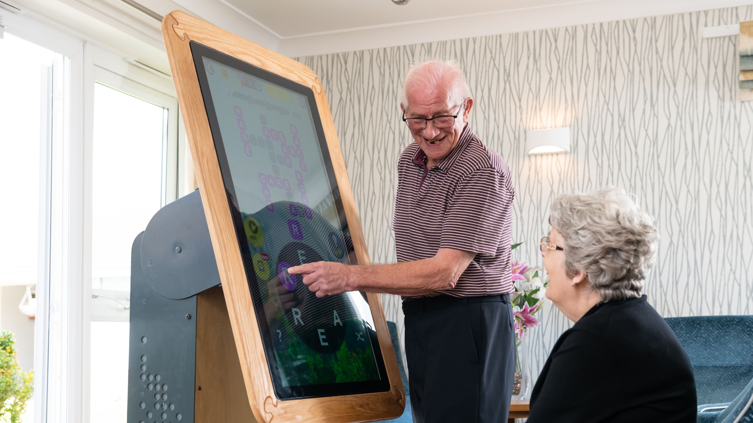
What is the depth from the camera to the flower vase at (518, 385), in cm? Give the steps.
Opposite edges: (521, 372), (518, 399)
Physical span across the view ≈ 12.1 cm
Span in the image = √((521 − 518)² + (399 − 372)²) = 27 px
Focal length ≈ 700 px
Distance = focal length × physical span ÷ span in the image = 700 × 12.1 ÷ 27 = 313.7 cm
